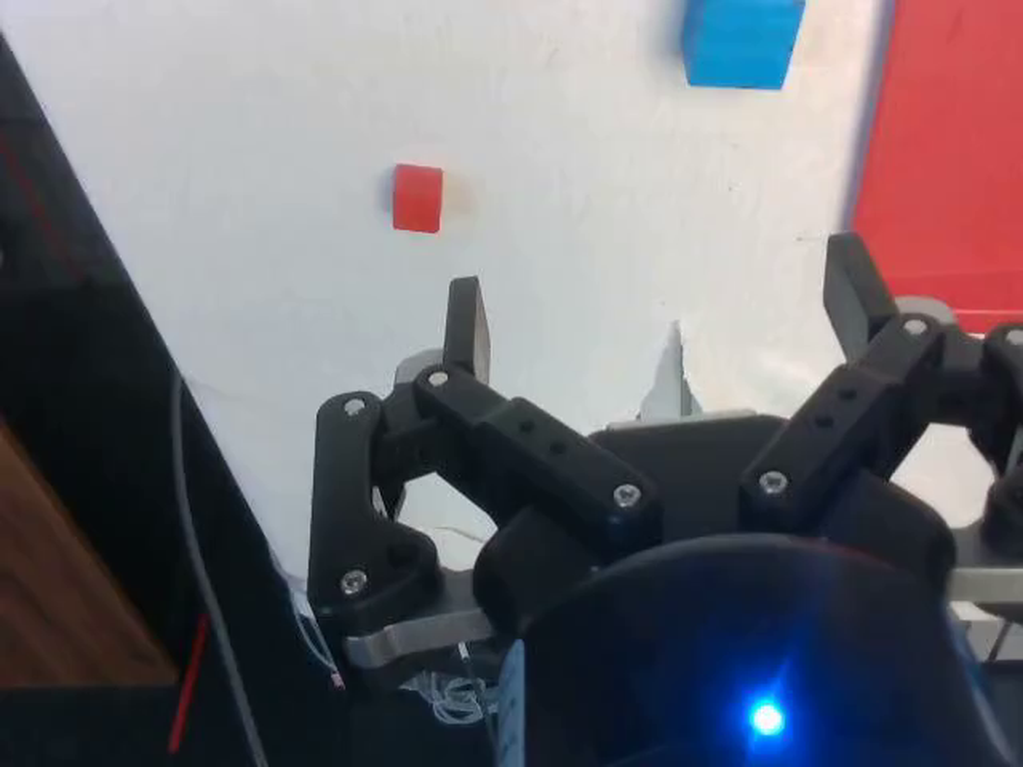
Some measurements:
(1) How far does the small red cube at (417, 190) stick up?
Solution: In this pose, the height of the small red cube at (417, 190) is 0.031 m.
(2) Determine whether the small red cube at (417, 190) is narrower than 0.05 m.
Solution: Yes
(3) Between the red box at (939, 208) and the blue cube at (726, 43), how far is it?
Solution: The direct distance between the blue cube at (726, 43) and the red box at (939, 208) works out to 0.210 m.
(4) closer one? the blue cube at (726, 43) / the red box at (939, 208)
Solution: Comparing the blue cube at (726, 43) with the red box at (939, 208), the nearer to the camera is the blue cube.
